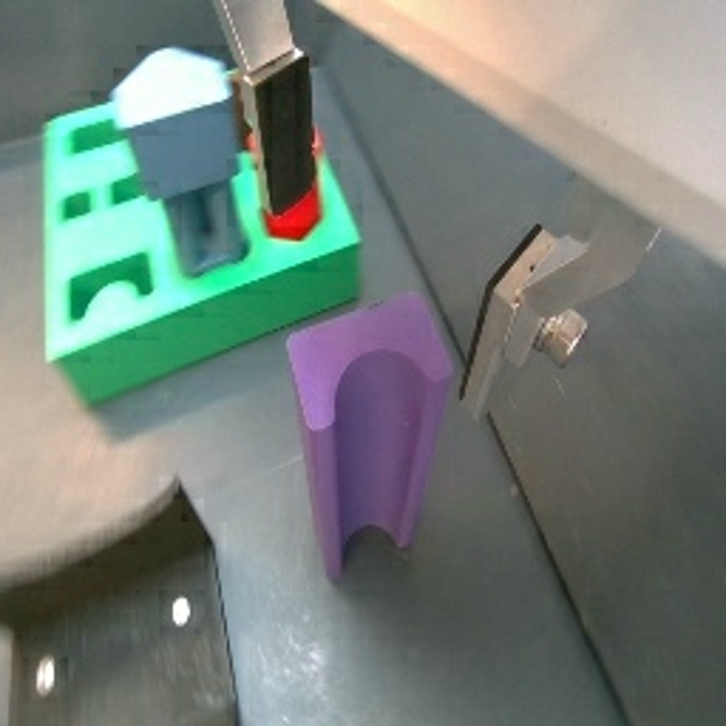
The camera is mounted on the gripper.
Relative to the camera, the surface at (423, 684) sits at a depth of 25.8 cm.
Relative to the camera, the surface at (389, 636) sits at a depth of 26.9 cm.
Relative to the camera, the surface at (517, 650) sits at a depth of 26.6 cm.
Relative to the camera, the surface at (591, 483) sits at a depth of 27.3 cm.
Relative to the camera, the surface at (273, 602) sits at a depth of 27.7 cm.
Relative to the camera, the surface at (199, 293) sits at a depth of 32.3 cm.
